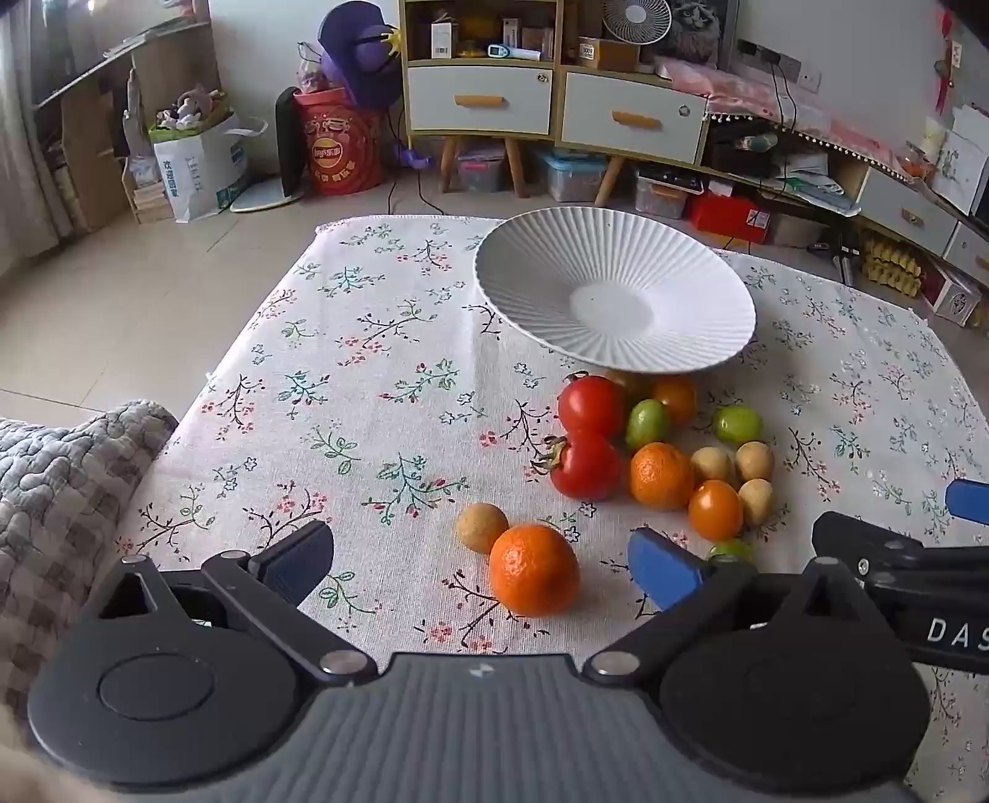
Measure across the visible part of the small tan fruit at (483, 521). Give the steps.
Physical size ~ 2.3 cm
Edge pixels: (465, 545), (495, 506)
Size in pixels = sqrt((495 - 465)**2 + (545 - 506)**2) = 49 px
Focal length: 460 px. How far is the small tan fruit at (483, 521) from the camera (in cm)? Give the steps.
Distance from the camera = focal length * physical size / size in pixels = 460 * 2.3 / 49 = 21.6 cm
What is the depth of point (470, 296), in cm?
34.2
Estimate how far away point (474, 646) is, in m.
0.189
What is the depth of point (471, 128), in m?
0.978
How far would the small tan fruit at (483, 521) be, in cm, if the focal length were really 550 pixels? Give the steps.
Distance from the camera = focal length * physical size / size in pixels = 550 * 2.3 / 49 = 25.8 cm
